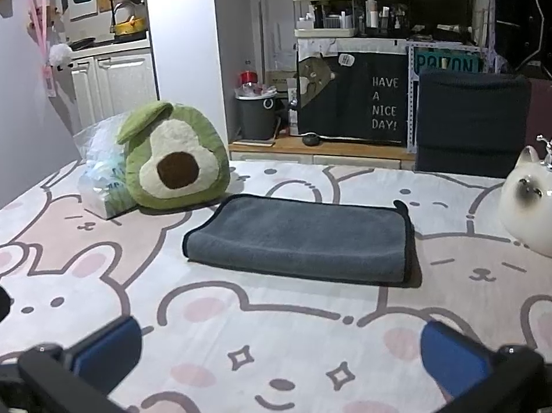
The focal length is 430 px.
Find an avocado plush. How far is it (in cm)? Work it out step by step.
Pixel: (177, 157)
Edge pixels: (126, 162), (223, 144)
Apparent size = sqrt((223 - 126)^2 + (162 - 144)^2) = 99 px
True size: about 16.7 cm
Distance = focal length * true size / apparent size = 430 * 16.7 / 99 = 72.5 cm
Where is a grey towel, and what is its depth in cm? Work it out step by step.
Pixel: (255, 233)
Edge pixels: (187, 233), (413, 244)
Apparent size = sqrt((413 - 187)^2 + (244 - 233)^2) = 226 px
True size: about 30.5 cm
Distance = focal length * true size / apparent size = 430 * 30.5 / 226 = 58.0 cm
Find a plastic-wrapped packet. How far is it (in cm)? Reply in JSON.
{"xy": [103, 191], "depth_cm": 68.0}
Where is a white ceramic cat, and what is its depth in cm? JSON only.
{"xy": [545, 209], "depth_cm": 50.7}
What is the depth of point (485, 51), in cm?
185.8
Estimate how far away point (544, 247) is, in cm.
52.1
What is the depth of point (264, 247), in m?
0.55
